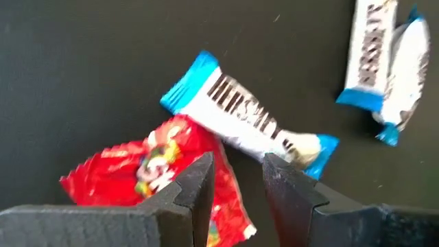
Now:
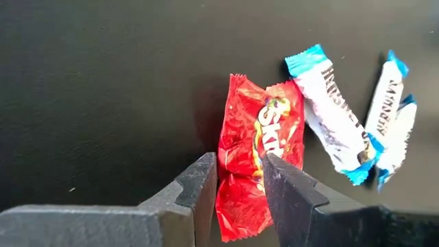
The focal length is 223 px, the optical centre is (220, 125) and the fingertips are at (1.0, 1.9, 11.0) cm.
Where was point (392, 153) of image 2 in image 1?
[399, 96]
